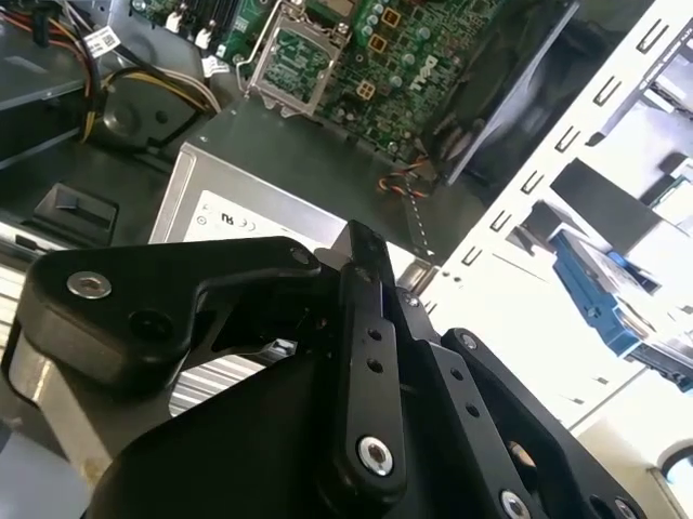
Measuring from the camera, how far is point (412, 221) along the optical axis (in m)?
0.266

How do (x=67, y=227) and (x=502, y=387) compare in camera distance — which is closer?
(x=502, y=387)

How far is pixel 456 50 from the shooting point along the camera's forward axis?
11.98 inches

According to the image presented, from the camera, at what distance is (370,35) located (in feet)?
0.982

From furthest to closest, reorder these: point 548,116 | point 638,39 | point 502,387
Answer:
point 548,116
point 638,39
point 502,387

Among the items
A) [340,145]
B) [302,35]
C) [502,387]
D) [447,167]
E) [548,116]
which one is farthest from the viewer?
[340,145]

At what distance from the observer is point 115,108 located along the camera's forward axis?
0.335 meters

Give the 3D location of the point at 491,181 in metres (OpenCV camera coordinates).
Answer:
(0.070, -0.038, 0.207)

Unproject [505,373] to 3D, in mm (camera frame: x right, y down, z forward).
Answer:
(38, 28, 102)

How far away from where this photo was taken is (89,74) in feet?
0.916

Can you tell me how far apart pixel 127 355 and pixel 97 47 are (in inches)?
11.80

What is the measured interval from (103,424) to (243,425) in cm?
2.0

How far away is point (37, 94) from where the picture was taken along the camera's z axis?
24.2 centimetres

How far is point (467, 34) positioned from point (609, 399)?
0.460 metres

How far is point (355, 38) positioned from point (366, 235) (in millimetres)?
215

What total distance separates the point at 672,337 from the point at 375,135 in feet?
0.850

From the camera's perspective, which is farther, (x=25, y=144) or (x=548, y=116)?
(x=25, y=144)

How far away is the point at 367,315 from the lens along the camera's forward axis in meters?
0.096

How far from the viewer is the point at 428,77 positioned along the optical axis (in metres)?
0.314

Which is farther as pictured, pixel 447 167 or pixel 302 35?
pixel 302 35

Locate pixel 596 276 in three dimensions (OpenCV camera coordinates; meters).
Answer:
(0.185, 0.013, 0.313)

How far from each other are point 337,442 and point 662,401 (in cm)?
219.7

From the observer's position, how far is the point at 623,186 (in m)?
0.365
